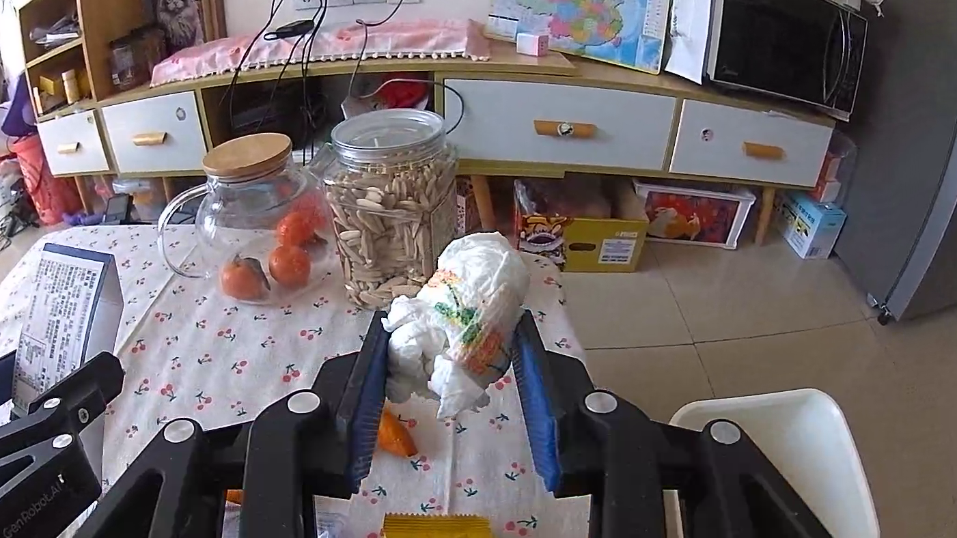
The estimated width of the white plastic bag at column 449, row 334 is 0.034 m.
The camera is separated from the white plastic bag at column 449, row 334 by 0.104 m.
